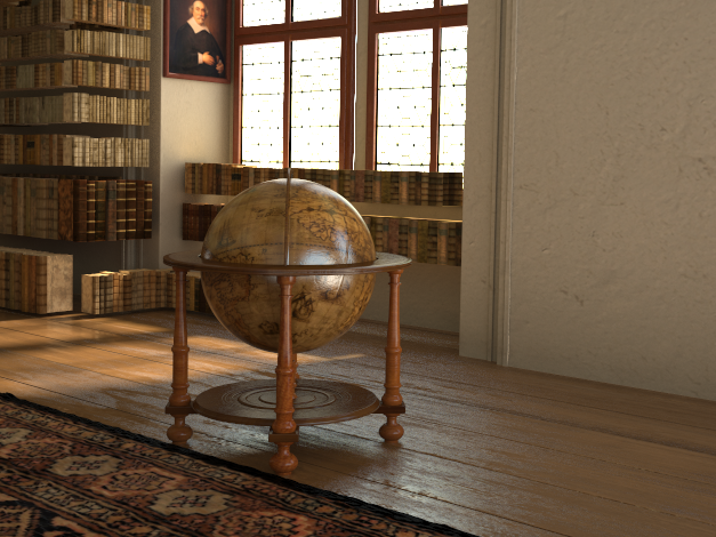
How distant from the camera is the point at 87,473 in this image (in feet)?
15.7

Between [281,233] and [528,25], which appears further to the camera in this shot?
[528,25]

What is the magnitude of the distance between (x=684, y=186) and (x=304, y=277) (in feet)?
9.66

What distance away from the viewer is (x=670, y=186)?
6570mm

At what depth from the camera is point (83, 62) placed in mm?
9679

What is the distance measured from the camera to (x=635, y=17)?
6.66 metres

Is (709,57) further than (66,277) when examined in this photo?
No

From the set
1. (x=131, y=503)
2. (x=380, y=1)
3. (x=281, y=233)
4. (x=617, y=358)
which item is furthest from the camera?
(x=380, y=1)

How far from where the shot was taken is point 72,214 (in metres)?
9.75

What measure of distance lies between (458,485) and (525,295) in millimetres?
2915

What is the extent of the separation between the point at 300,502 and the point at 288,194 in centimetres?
148

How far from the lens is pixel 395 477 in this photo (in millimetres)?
4824

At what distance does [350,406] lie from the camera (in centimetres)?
521

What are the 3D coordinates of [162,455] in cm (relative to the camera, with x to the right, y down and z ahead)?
(-95, 91, 508)

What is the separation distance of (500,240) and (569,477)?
9.64 feet

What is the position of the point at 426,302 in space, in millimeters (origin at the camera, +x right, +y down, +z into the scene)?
(634, 309, 9325)

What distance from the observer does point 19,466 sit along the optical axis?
4.88m

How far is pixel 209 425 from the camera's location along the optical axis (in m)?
5.76

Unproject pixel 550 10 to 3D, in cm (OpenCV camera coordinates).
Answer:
(138, -184, 710)

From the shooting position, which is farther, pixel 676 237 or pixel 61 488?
pixel 676 237

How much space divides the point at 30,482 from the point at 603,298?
13.1 feet

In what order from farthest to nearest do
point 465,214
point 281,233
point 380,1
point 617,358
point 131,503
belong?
point 380,1 > point 465,214 > point 617,358 > point 281,233 > point 131,503

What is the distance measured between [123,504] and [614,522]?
2.05 meters
